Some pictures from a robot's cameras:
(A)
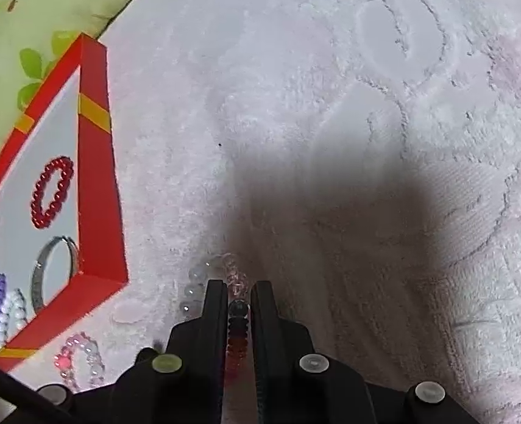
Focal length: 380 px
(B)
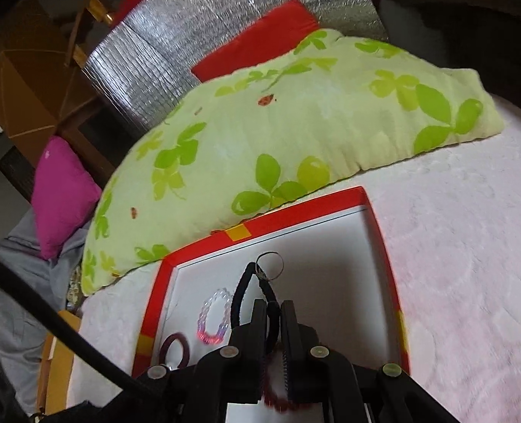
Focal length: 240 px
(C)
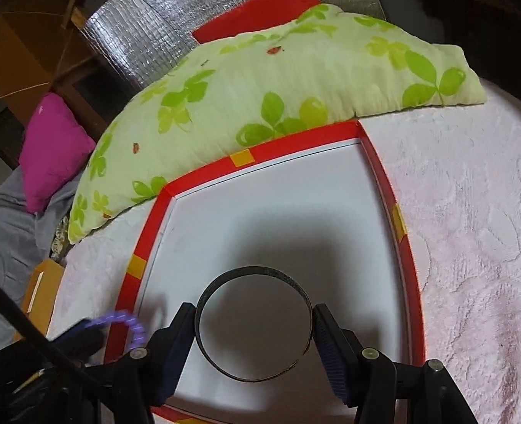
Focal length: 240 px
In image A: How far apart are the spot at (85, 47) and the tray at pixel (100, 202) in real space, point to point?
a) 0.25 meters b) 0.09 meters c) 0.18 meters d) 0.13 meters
c
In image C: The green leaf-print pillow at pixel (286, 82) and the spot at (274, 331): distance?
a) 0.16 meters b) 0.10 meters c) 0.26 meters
c
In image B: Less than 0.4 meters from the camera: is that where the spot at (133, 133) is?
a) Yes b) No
b
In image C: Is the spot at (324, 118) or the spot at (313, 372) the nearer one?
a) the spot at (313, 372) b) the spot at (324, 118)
a
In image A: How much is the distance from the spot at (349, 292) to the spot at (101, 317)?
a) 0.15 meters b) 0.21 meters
a
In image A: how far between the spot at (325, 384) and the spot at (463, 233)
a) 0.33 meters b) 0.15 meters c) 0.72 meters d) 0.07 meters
d
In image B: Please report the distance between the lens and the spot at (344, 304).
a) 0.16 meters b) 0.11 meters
a
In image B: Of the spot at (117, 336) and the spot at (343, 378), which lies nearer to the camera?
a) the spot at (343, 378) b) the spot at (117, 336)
a
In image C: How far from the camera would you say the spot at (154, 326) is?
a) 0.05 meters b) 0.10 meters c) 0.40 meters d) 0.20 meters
d
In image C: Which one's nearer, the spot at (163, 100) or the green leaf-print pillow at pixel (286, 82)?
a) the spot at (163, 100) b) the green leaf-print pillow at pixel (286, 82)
b
